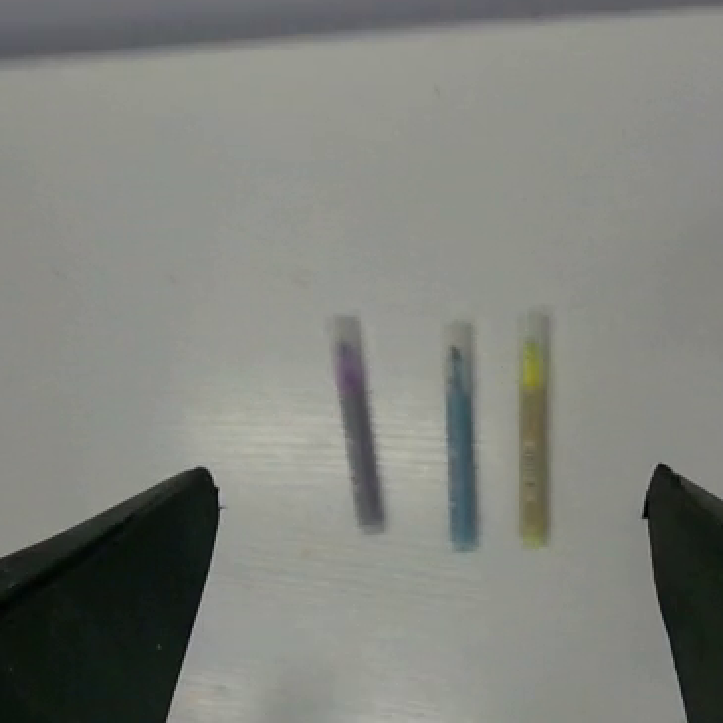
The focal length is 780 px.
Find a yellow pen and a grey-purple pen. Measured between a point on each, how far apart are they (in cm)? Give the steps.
Yellow pen: at (533, 337), depth ≈ 40.6 cm
Grey-purple pen: at (345, 329), depth ≈ 43.3 cm
Offset across the image ≈ 10.2 cm
Depth offset = 43.3 - 40.6 = 2.7 cm
Total distance = √(offset across the image² + depth offset²) = √(10.2² + 2.7²) = 10.6 cm
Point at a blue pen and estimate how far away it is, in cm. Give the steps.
Position in the image: (460, 343)
Edges: (457, 323), (464, 549)
Apparent size = √((464 - 457)² + (549 - 323)²) = 226 px
Actual size ≈ 11.8 cm
Depth = focal length × actual size / apparent size = 780 × 11.8 / 226 = 40.7 cm
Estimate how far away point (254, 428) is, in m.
0.44
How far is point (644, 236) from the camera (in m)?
0.40
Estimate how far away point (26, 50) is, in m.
0.52
